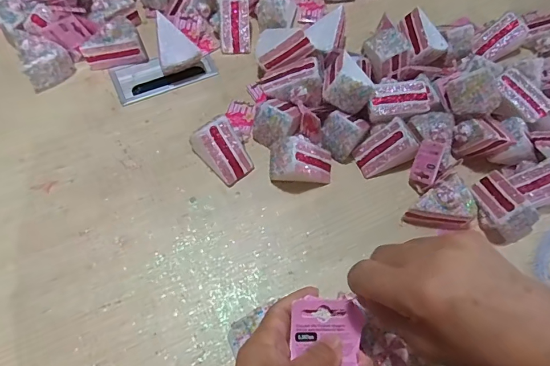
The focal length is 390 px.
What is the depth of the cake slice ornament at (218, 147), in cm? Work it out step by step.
Endpoints: (203, 125), (240, 180)
Real size ≈ 9.2 cm
Size in the image = √((240 − 203)² + (180 − 125)²) = 66 px
Depth = focal length × real size ÷ size in the image = 390 × 9.2 ÷ 66 = 54.4 cm
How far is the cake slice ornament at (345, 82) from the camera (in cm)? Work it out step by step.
Endpoints: (327, 68), (366, 105)
Real size ≈ 8.0 cm
Size in the image = √((366 − 327)² + (105 − 68)²) = 54 px
Depth = focal length × real size ÷ size in the image = 390 × 8.0 ÷ 54 = 57.8 cm
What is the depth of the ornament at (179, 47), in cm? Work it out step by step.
Endpoints: (164, 15), (164, 74)
Real size ≈ 9.3 cm
Size in the image = 74 − 15 = 59 px
Depth = focal length × real size ÷ size in the image = 390 × 9.3 ÷ 59 = 61.5 cm
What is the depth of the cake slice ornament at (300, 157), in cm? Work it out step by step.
Endpoints: (269, 159), (332, 159)
Real size ≈ 8.7 cm
Size in the image = 332 − 269 = 63 px
Depth = focal length × real size ÷ size in the image = 390 × 8.7 ÷ 63 = 53.9 cm
